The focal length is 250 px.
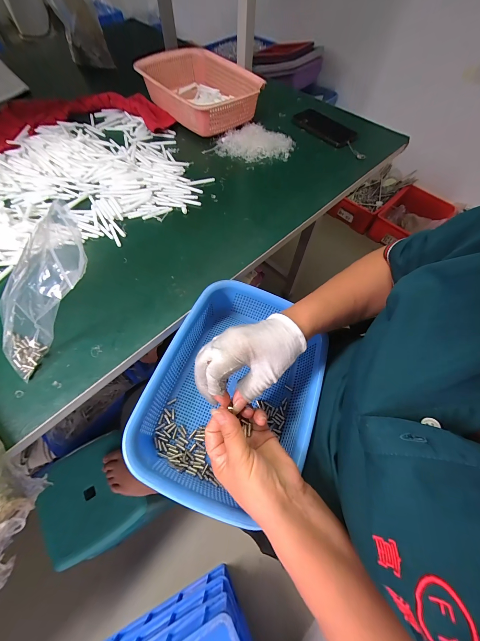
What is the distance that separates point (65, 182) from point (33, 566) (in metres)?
1.14

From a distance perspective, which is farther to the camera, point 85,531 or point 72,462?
point 72,462

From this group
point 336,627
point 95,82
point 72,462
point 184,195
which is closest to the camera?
point 336,627

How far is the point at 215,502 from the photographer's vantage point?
0.27 meters

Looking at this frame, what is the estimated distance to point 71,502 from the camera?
594 millimetres

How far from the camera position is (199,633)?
502mm

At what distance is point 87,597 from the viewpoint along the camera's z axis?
2.551ft

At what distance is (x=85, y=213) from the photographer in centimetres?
45.6

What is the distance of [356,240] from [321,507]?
1.59 metres

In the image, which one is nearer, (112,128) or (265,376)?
(265,376)

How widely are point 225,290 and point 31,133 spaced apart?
0.60m

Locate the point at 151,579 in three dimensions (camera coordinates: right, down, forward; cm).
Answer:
(-30.4, 88.9, 84.5)

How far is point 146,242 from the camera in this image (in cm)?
43.2

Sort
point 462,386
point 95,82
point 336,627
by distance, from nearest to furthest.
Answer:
point 462,386 → point 336,627 → point 95,82

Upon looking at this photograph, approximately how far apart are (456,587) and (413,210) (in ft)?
5.60

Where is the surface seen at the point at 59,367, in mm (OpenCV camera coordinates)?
(-241, 63, 327)

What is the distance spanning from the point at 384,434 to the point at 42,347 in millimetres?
402

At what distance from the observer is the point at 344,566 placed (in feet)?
0.73

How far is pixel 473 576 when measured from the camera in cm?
12.4

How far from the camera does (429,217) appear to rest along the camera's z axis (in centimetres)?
138.8

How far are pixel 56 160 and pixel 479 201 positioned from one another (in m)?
1.83

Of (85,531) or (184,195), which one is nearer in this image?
(184,195)

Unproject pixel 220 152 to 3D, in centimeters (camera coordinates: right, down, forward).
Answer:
(-4.5, -37.8, 55.5)
